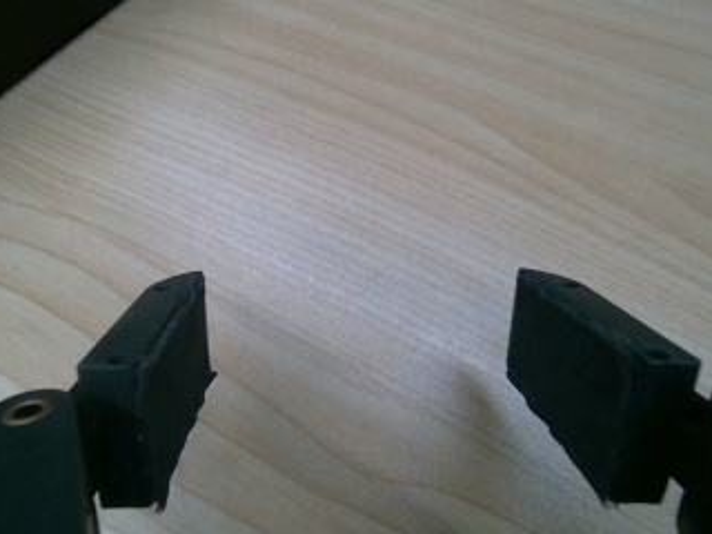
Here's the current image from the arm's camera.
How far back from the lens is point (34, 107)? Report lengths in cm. 16.1 centimeters
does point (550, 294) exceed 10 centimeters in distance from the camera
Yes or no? No
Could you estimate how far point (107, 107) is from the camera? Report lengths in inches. 6.4 inches
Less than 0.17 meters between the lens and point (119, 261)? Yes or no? Yes
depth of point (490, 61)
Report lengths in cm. 17.7 centimeters
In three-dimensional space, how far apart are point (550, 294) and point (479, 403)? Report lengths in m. 0.041 meters
